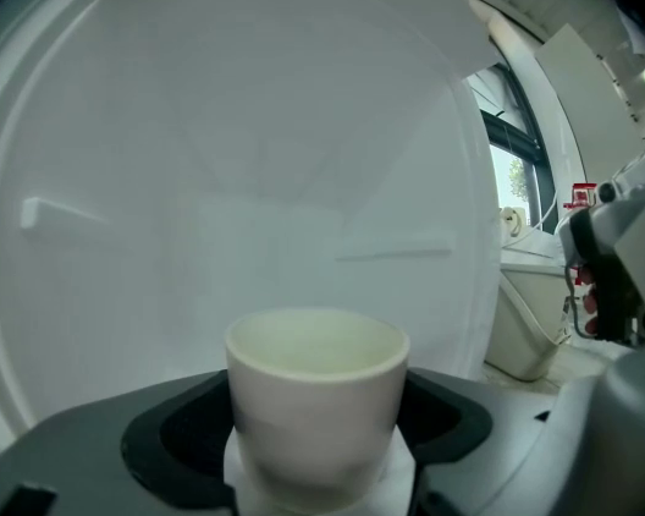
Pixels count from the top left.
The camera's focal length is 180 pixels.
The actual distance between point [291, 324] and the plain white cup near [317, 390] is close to 2 in.
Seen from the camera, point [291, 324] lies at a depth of 5 in.
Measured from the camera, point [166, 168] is 6 in away.
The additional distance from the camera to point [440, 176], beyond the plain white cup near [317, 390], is 3 in.
